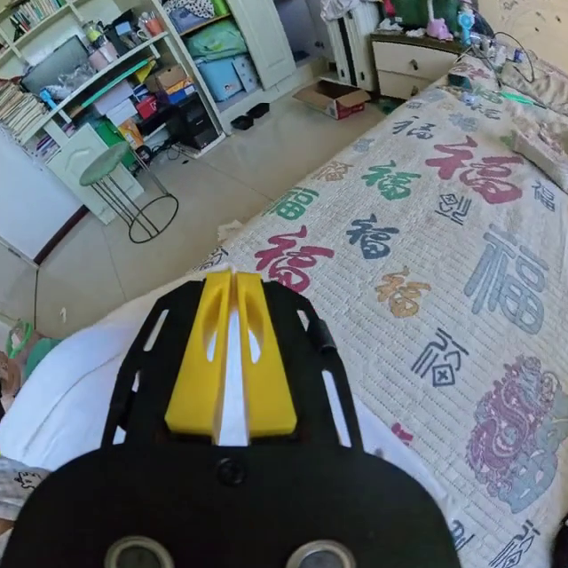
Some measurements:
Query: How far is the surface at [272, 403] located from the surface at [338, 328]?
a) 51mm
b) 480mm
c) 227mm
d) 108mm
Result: c) 227mm
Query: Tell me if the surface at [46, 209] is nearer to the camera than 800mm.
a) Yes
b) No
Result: b) No
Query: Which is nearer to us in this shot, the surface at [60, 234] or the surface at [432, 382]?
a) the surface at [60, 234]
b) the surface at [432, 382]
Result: b) the surface at [432, 382]
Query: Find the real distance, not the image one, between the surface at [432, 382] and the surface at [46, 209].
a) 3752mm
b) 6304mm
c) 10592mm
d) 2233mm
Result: d) 2233mm
